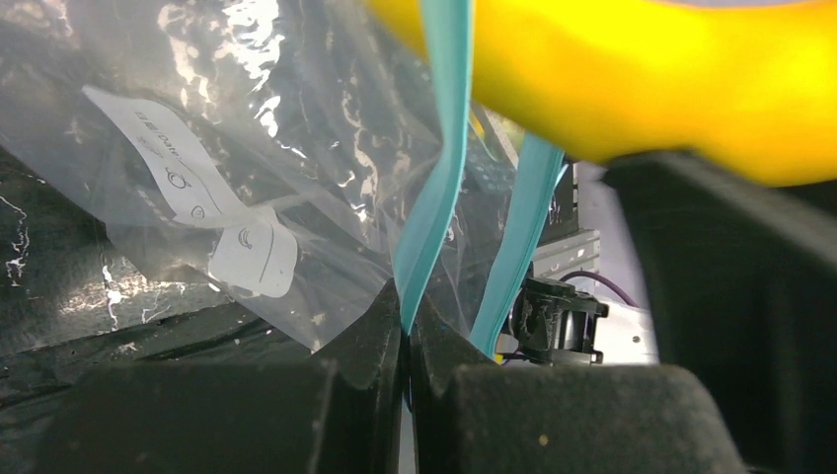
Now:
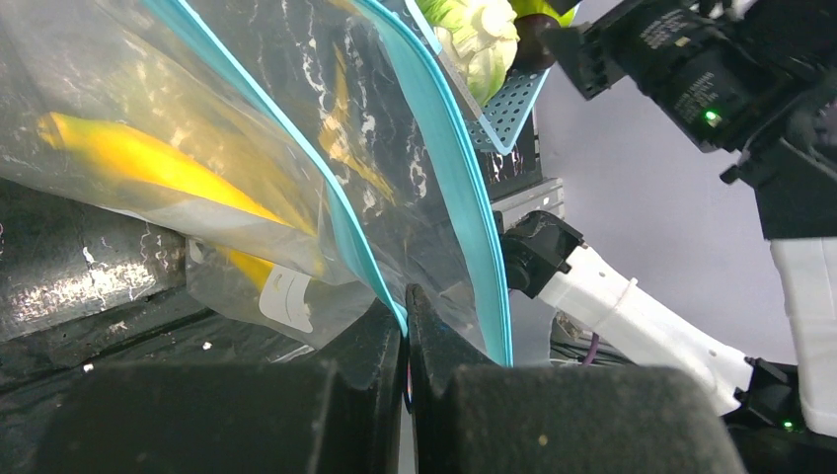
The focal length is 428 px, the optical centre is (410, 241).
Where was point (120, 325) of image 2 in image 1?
[130, 346]
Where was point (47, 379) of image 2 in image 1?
[49, 396]
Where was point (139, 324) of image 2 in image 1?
[149, 346]
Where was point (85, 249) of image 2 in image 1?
[105, 268]
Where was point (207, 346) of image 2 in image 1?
hidden
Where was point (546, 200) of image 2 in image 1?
[581, 252]
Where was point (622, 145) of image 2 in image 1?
hidden
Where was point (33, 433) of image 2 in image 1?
[26, 450]
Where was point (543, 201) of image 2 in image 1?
[577, 253]
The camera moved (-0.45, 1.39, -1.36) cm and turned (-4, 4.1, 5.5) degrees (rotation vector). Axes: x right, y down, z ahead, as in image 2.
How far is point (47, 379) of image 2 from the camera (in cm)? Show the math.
Same point in image 1: (49, 396)
Lens distortion: small
Without the rotation = (49, 396) rotated by (4, -4.1, -5.5) degrees = (20, 408)
Disparity in y = 408 − 379 = 29 px
Pixels from centre = 408 − 241 = 167 px
Depth = (focal length × move down − pixels from centre × move ahead) / disparity = (428 × 1.39 − 167 × (-1.36)) / 29 = (594.92 − (-227.12)) / 29 = 822.04 / 29 = 28.3 cm
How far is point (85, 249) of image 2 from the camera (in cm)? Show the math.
Same point in image 1: (105, 268)
Lens distortion: small
Without the rotation = (105, 268) rotated by (4, -4.1, -5.5) degrees = (61, 271)
Disparity in x = 61 − 85 = -24 px
Pixels from centre = 61 − 410 = -349 px
Depth = (focal length × move right − pixels from centre × move ahead) / disparity = (428 × (-0.45) − (-349) × (-1.36)) / (-24) = (-192.6 − 474.64) / (-24) = -667.24 / (-24) = 27.8 cm
